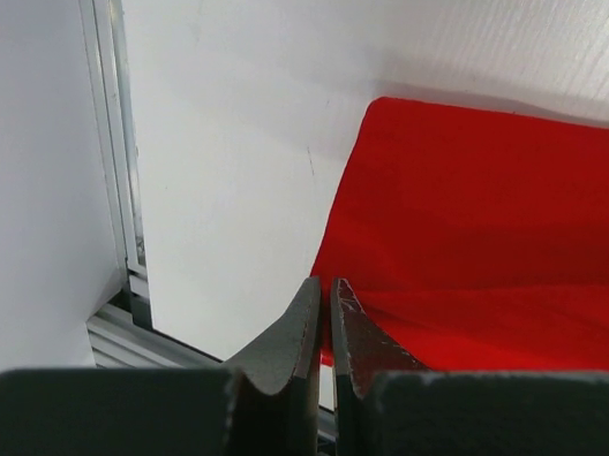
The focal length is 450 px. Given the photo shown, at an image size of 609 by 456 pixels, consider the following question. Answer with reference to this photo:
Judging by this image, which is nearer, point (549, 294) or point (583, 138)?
point (583, 138)

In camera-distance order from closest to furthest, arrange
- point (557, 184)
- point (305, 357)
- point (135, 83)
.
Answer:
point (305, 357)
point (557, 184)
point (135, 83)

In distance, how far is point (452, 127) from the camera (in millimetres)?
190

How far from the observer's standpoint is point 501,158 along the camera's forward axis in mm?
186

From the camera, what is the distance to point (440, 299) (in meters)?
0.225

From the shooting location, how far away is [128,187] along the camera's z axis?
0.354 m

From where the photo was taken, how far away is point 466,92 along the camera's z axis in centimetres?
18.8

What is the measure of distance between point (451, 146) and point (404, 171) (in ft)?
0.079

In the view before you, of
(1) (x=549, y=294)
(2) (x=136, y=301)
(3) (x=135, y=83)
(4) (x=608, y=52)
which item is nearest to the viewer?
(4) (x=608, y=52)

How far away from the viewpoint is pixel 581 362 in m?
0.211

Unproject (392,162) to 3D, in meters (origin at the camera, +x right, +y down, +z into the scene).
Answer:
(0.041, -0.030, 0.206)

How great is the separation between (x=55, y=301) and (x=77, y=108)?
16.7 cm

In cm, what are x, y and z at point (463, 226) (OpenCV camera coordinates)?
(7.4, -0.1, 20.7)

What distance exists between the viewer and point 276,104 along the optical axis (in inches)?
9.09

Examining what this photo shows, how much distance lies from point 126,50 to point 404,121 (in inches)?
6.29

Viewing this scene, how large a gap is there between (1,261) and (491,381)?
1.219 ft

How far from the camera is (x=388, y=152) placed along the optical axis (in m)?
0.205

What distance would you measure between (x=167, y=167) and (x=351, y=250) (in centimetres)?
13.5

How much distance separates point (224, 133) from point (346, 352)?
0.194 meters

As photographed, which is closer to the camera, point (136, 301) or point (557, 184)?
point (557, 184)

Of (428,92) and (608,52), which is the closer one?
(608,52)

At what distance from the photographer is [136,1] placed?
23.2 cm

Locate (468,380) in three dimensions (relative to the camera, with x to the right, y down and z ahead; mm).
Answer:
(12, 11, 32)
